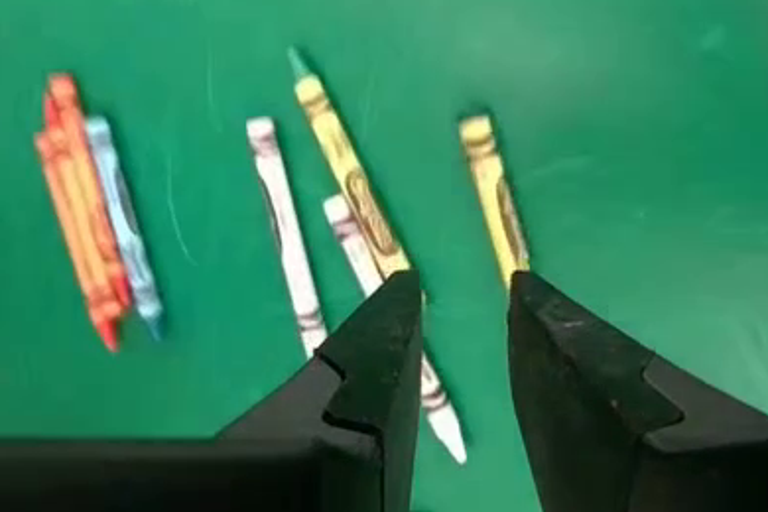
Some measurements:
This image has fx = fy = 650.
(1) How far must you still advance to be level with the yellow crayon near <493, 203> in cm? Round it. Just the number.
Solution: 7
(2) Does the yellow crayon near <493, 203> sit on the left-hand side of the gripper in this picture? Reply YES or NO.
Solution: NO.
